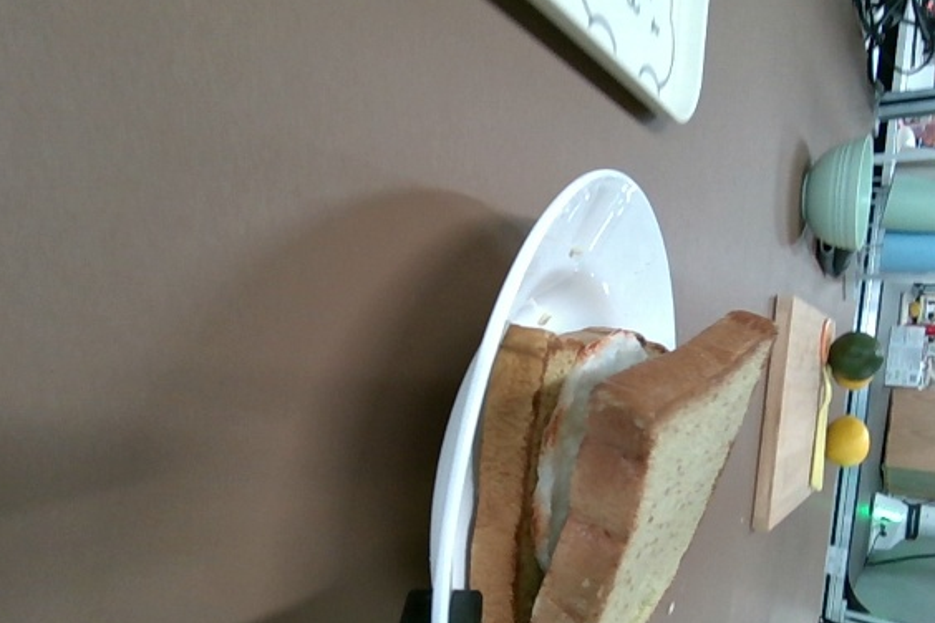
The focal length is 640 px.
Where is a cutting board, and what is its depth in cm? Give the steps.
Pixel: (796, 365)
Opposite edges: (780, 520), (804, 301)
Apparent size = sqrt((804 - 780)^2 + (520 - 301)^2) = 220 px
Actual size: about 23.5 cm
Distance from the camera = focal length * actual size / apparent size = 640 * 23.5 / 220 = 68.4 cm
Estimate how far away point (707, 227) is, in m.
0.428
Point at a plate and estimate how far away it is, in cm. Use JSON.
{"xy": [589, 265], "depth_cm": 23.3}
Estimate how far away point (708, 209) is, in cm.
42.8
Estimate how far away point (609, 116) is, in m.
0.295
